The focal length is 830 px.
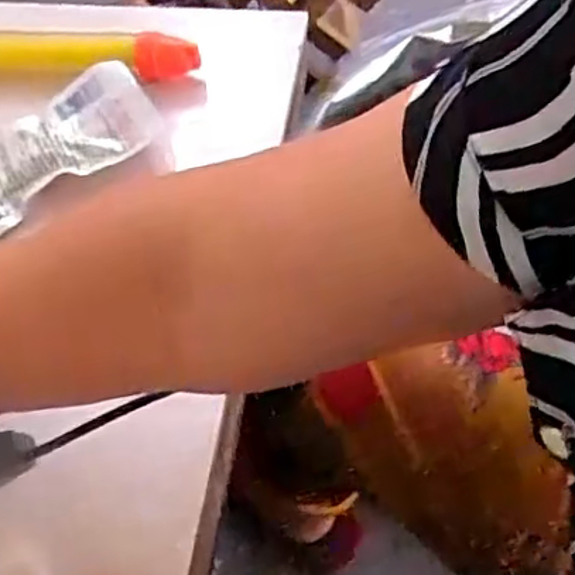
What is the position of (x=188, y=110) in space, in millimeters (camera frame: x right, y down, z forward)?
(-68, -121, 571)

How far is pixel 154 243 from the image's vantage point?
12.24 inches

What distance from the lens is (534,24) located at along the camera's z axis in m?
0.219

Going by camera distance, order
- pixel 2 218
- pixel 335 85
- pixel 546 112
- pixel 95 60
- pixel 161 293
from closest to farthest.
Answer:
pixel 546 112 → pixel 161 293 → pixel 2 218 → pixel 95 60 → pixel 335 85

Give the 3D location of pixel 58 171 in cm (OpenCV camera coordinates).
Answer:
(-14.3, -7.2, 52.0)

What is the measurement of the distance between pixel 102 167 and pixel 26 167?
0.157 ft

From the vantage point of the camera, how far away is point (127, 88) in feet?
1.760

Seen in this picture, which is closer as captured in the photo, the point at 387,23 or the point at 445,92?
the point at 445,92

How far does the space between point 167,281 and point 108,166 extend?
0.232m

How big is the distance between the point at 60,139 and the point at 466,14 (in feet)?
2.326

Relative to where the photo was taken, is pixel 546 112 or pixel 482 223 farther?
pixel 482 223

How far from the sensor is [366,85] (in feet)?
3.390

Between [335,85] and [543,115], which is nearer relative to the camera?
[543,115]

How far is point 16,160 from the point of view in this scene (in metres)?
0.530

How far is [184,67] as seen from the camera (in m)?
0.577

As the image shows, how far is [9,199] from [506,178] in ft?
1.229

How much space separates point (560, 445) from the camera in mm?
250

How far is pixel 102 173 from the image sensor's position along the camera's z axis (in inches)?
20.39

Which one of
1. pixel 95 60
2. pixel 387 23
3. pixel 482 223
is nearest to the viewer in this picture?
pixel 482 223

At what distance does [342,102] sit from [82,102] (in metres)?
0.523

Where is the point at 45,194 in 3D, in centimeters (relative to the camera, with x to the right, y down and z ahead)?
(-14.9, -5.7, 51.3)

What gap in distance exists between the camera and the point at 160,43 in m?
0.573
